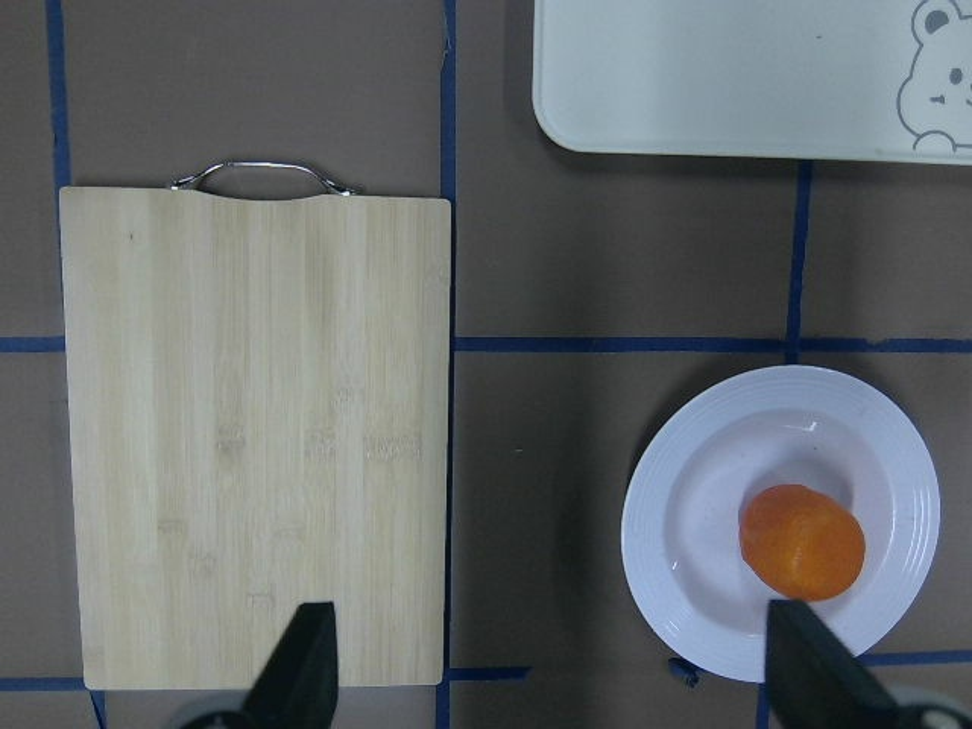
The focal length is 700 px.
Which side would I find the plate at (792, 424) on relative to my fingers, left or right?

Right, judging by the image.

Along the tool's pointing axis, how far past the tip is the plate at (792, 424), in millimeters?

About 324 millimeters, forward only.

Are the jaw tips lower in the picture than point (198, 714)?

No.

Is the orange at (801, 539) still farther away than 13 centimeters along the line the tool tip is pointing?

yes

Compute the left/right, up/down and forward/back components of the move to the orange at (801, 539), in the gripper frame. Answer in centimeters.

In the tool frame, the offset from the fingertips to the orange at (801, 539) is 18 centimeters to the right, 8 centimeters down and 27 centimeters forward.

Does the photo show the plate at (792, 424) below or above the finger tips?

In the photo, the plate at (792, 424) is above the finger tips.

